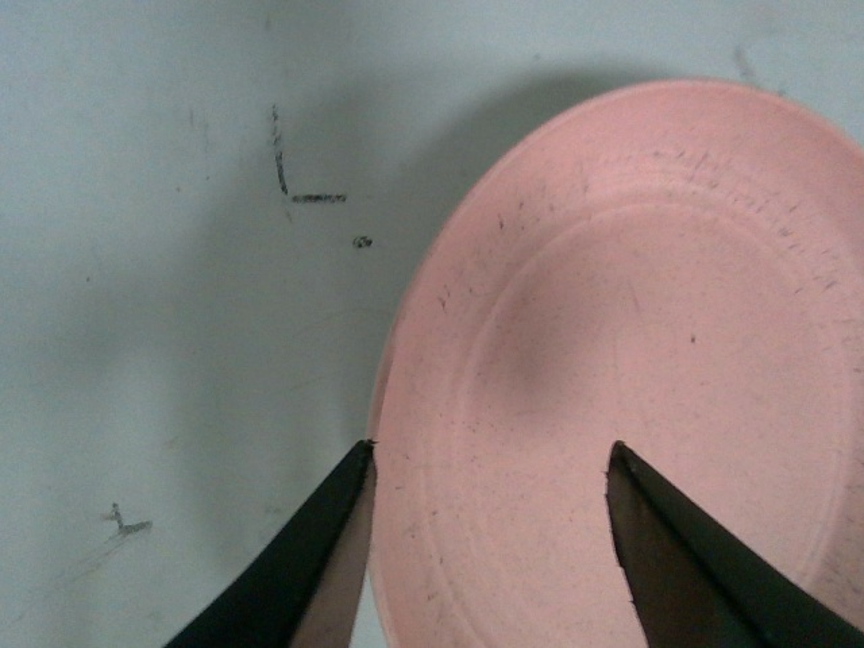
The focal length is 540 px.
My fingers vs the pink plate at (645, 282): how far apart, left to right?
6.5 cm to the right.

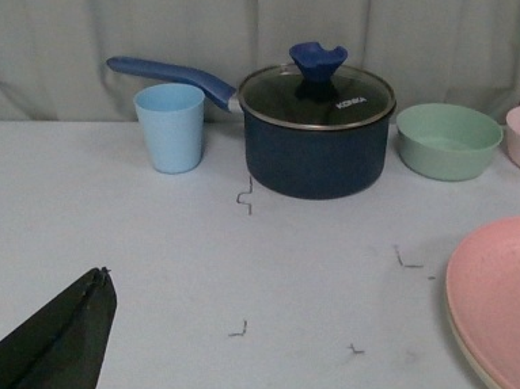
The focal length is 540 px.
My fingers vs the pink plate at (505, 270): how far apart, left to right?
18.7 cm to the right.

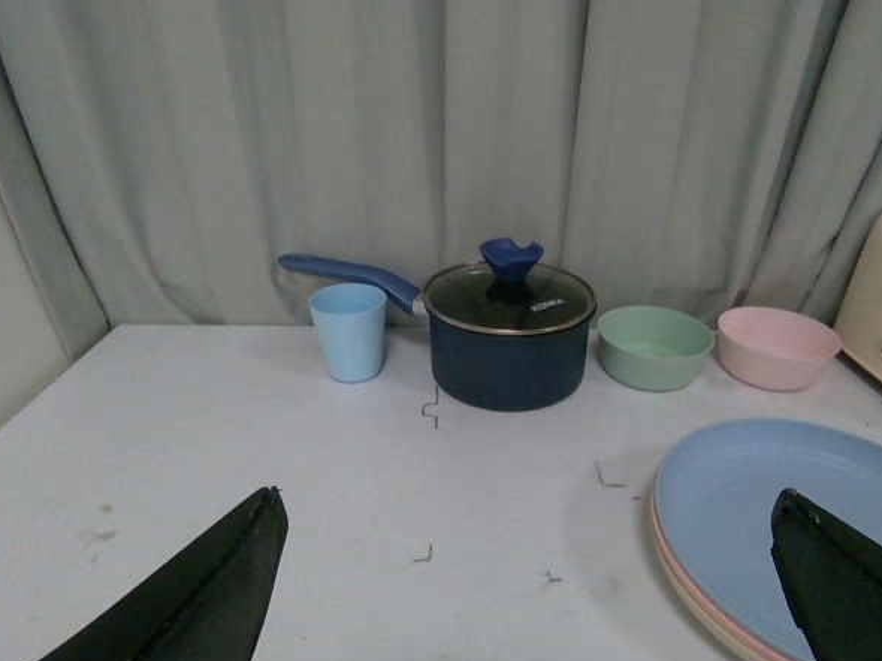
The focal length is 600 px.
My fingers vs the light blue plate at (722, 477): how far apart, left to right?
19.5 cm to the right.

